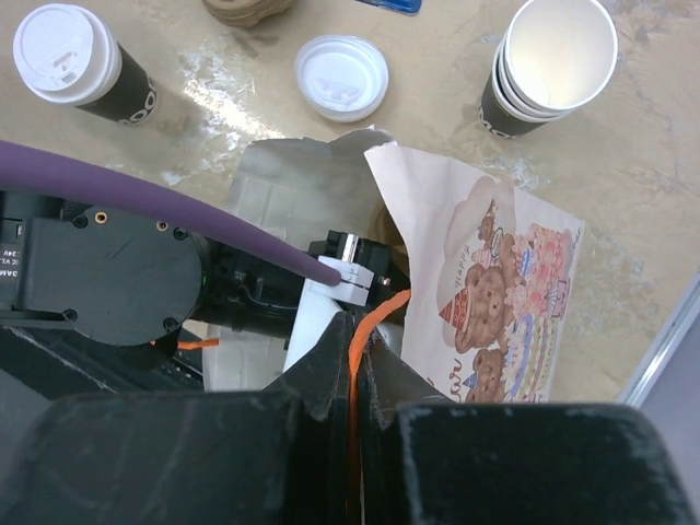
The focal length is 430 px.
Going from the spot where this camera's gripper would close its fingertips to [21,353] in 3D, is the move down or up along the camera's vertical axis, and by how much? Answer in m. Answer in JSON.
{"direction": "down", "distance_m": 0.080}

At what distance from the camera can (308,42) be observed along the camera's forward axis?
0.447 m

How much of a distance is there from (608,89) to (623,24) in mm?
72

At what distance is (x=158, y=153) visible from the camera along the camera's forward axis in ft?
1.610

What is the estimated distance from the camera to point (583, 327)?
0.470m

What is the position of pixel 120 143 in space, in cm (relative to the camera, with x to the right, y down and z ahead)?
(-27.5, -14.5, 49.3)

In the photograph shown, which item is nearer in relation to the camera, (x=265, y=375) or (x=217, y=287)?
(x=217, y=287)

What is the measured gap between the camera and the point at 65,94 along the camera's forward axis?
0.375 metres

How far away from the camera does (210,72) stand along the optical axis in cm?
48.7

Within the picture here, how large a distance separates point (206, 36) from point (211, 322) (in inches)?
15.43

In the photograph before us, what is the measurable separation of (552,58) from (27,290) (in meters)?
0.414

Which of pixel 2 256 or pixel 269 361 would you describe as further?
pixel 269 361

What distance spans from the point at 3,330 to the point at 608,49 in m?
0.673

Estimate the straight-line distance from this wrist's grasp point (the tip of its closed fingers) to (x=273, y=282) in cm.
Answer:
10.6

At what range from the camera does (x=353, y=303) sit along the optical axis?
0.559 ft

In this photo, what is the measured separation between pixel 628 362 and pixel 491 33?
0.393 meters

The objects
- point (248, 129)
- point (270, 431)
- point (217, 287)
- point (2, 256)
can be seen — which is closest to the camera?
point (270, 431)

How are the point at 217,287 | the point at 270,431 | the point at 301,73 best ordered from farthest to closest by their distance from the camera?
the point at 301,73 > the point at 217,287 > the point at 270,431

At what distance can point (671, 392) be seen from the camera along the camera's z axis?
1.536ft

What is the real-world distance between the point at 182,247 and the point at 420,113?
37.5cm

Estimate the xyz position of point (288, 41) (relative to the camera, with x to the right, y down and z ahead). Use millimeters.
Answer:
(-79, -257, 482)

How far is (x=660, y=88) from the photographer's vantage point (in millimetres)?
463

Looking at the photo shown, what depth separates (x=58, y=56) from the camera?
1.218 ft

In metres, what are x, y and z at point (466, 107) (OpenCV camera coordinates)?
(0.119, -0.178, 0.473)

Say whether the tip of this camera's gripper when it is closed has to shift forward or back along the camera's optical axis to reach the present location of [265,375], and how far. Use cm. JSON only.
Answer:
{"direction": "forward", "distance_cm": 13.4}

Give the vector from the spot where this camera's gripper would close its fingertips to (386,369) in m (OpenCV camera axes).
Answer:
(0.007, 0.003, -0.057)

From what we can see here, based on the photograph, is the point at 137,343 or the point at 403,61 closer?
the point at 137,343
